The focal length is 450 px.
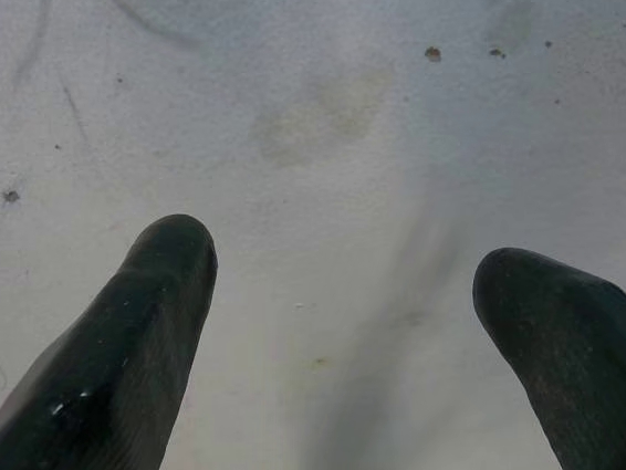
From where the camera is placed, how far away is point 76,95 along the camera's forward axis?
0.736 ft

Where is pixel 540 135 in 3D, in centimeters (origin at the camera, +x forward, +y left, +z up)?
(25.6, -13.1, 5.7)

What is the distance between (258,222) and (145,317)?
0.209 meters

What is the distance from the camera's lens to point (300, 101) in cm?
23.4

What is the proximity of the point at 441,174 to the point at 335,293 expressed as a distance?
0.109 metres

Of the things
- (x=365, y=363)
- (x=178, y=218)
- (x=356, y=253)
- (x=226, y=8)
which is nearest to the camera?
(x=178, y=218)

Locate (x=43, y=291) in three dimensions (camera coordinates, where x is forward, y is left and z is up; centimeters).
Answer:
(29.0, 17.2, -3.6)

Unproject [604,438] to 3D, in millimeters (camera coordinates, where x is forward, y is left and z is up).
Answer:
(65, -43, -30)

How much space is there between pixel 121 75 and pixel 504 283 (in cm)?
20.4

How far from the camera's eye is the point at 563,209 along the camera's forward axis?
0.286 m

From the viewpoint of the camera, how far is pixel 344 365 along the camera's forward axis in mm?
356

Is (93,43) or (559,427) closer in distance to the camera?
(559,427)

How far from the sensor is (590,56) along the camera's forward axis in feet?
0.764

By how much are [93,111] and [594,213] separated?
30.5 cm

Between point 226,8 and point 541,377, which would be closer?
point 541,377

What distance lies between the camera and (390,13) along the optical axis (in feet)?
0.704

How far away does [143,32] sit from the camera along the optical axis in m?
0.211

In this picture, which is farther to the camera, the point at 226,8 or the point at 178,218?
the point at 226,8

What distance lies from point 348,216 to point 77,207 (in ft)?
0.516

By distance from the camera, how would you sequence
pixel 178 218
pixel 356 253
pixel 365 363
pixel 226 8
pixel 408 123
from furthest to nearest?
1. pixel 365 363
2. pixel 356 253
3. pixel 408 123
4. pixel 226 8
5. pixel 178 218

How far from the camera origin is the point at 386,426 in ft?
1.324

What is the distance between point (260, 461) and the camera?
1.366 ft

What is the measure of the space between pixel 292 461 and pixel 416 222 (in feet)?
0.891
